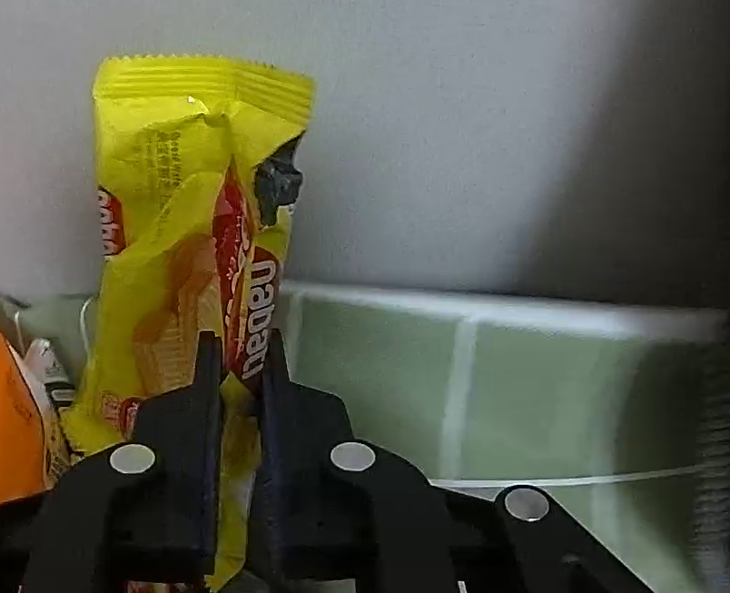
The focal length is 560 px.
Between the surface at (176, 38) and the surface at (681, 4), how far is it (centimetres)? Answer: 12.1 cm
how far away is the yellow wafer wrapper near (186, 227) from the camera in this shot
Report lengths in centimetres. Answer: 11.1 cm
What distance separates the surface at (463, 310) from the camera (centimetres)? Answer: 14.6 cm
